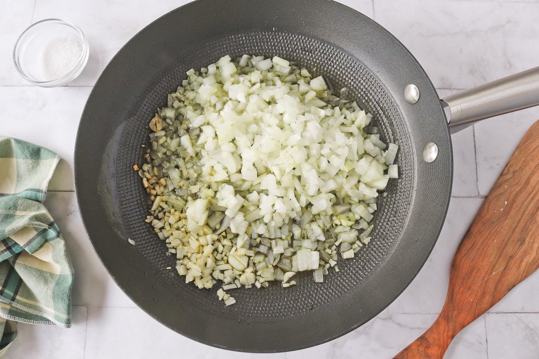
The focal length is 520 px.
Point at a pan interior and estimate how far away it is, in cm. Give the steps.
Position in the image: (339, 80)
Edges: (121, 221), (406, 129)
Size in the image = sqrt((406 - 121)^2 + (221 - 129)^2) = 299 px
True size: about 22.4 cm
Depth = focal length * true size / size in the image = 520 * 22.4 / 299 = 39.0 cm
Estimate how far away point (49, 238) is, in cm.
39.6
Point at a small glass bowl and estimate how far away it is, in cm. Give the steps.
Position in the image: (38, 45)
Edges: (16, 67), (81, 31)
Size in the image = sqrt((81 - 16)^2 + (67 - 31)^2) = 74 px
True size: about 6.2 cm
Depth = focal length * true size / size in the image = 520 * 6.2 / 74 = 43.6 cm
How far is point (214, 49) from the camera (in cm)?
40.3
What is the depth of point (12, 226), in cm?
38.3
